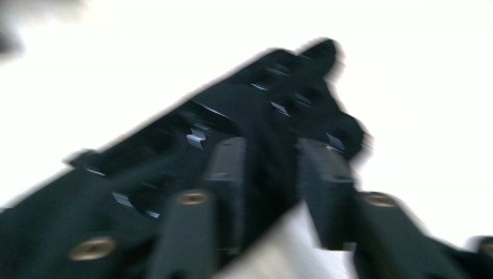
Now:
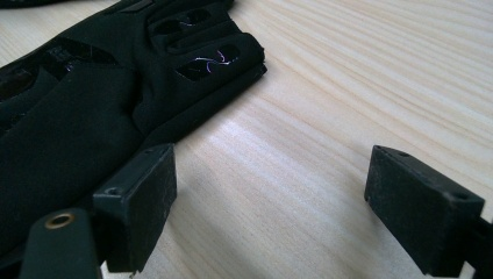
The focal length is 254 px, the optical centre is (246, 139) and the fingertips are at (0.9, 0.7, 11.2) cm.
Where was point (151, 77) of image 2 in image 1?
[276, 154]
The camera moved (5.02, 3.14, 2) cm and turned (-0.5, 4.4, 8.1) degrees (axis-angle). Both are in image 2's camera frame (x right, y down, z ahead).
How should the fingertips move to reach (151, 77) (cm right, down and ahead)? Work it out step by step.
In image 1: (276, 154)
Lens distortion: small
Without the rotation = (276, 154) rotated by (0.5, -4.4, -8.1) degrees = (258, 149)
Parallax in x = 258 - 151 = 107 px
Pixels from centre = 258 - 246 = 12 px
Depth = (focal length * move right - pixels from centre * move ahead) / parallax = (254 * 5.02 - 12 * 2) / 107 = (1275.08 - 24) / 107 = 1251.08 / 107 = 11.7 cm
Right of the camera = (x - centre x) * depth / focal length = (151 - 246) * 11.7 / 254 = -4.4 cm
Down from the camera = (y - centre y) * depth / focal length = (77 - 139) * 11.7 / 254 = -2.9 cm
From the fingertips = (right, down, depth) - fingertips = (-4.4, -2.9, 11.7) - (0.9, 0.7, 11.2) = (-5.3, -3.6, 0.5) cm
Between the fingers? no
